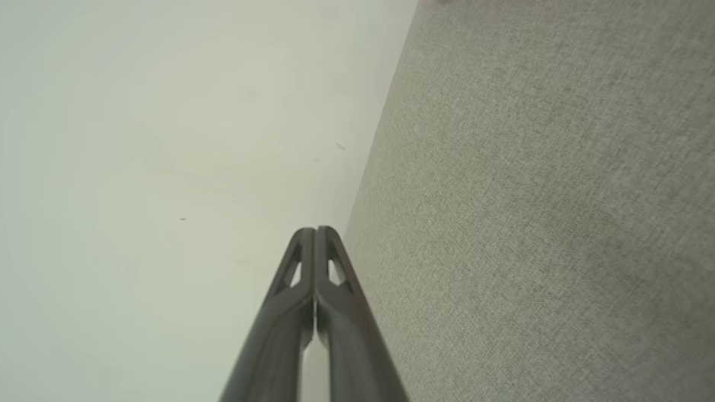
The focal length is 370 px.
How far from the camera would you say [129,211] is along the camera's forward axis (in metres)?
0.614

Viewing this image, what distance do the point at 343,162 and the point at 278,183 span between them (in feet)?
0.386

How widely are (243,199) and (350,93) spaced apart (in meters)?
0.257

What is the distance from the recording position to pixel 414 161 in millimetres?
330

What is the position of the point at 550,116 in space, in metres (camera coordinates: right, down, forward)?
(0.095, -0.042, 0.191)

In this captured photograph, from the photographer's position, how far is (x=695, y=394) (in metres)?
0.122

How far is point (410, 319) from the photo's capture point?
28.7 centimetres

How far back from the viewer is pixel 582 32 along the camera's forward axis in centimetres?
18.1

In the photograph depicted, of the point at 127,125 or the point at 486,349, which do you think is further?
the point at 127,125

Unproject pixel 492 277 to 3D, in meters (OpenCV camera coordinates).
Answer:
(0.073, 0.042, 0.211)

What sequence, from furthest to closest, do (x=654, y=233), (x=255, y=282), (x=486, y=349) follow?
(x=255, y=282) → (x=486, y=349) → (x=654, y=233)

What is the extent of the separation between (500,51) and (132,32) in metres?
0.485

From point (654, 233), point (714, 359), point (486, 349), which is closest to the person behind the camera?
point (714, 359)

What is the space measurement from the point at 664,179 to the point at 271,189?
0.563 meters

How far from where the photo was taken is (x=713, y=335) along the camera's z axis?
0.120m

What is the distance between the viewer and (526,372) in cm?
18.2

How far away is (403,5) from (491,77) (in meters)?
0.338

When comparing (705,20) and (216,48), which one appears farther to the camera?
(216,48)

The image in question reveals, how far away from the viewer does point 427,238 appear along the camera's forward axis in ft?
0.935

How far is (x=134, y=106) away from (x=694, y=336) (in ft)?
2.065

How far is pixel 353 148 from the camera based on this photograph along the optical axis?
62.1 cm

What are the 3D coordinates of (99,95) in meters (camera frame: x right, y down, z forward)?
(-0.378, -0.156, 0.513)

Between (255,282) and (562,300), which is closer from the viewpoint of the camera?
(562,300)
